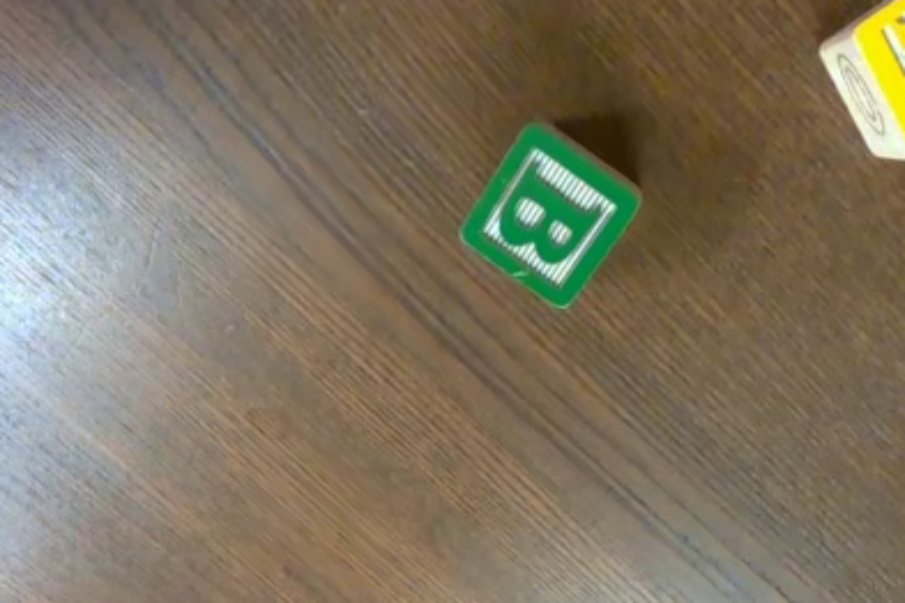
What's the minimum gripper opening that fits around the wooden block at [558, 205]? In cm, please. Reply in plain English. The wooden block at [558, 205] measures 2.9 cm across.
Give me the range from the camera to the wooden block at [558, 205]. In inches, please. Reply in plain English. The camera is separated from the wooden block at [558, 205] by 6.4 in.
